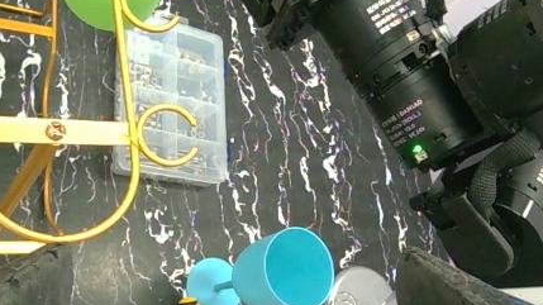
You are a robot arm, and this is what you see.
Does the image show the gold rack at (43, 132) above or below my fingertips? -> above
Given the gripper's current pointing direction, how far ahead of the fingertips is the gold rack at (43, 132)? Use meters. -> around 0.103m
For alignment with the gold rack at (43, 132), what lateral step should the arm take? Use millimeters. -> left: 90mm
